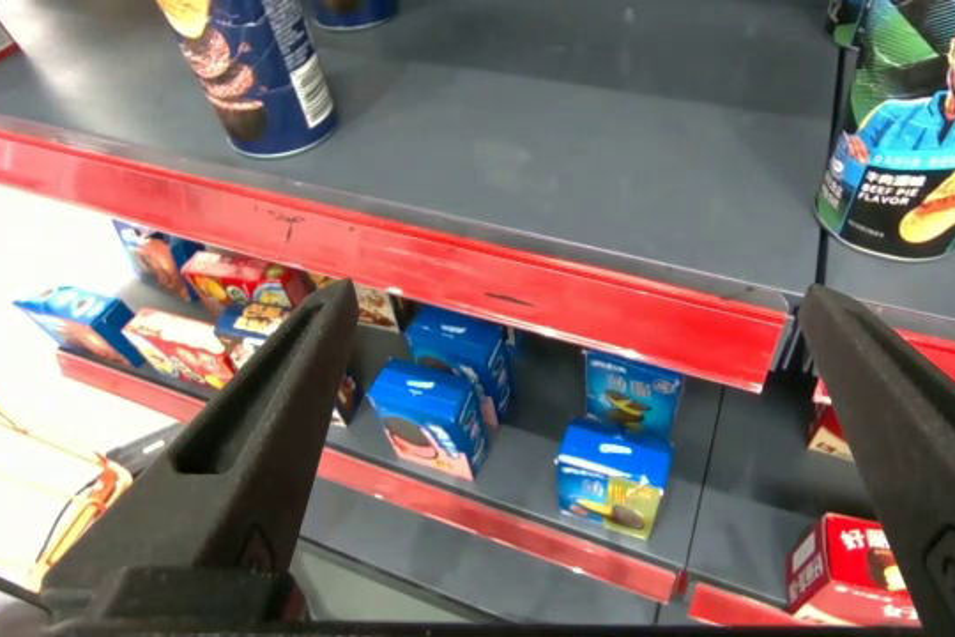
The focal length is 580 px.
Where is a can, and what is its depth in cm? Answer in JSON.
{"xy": [244, 36], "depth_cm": 27.9}
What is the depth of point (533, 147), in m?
0.33
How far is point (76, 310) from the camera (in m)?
0.69
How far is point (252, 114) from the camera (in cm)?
30.9
